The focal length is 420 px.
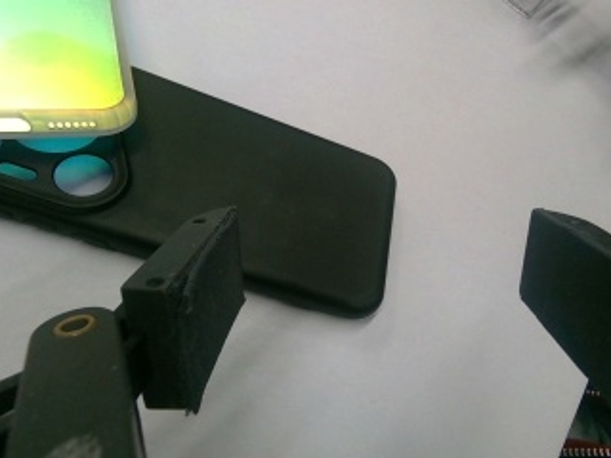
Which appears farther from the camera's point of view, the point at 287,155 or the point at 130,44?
the point at 130,44

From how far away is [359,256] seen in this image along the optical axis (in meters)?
0.163

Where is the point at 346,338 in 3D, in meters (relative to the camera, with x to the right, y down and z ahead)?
(0.016, 0.041, 0.155)

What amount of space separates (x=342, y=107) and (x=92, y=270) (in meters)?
0.139

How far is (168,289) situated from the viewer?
0.221 ft

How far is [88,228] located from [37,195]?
0.018 metres

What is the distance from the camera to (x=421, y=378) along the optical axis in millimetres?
155

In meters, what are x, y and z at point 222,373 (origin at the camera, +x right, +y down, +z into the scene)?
(-0.027, 0.047, 0.138)

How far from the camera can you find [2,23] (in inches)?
6.76

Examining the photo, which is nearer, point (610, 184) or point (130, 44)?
point (130, 44)

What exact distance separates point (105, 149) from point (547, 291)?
145 millimetres

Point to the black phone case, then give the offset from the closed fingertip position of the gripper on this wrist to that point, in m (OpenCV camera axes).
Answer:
[251,201], offset (-0.040, -0.018, 0.049)

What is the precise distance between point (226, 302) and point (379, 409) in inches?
3.31

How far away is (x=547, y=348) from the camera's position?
178 millimetres

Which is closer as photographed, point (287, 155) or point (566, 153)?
point (287, 155)

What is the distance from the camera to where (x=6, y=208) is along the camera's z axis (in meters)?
0.138

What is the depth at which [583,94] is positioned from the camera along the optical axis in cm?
29.7

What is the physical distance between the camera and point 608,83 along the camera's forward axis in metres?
0.318
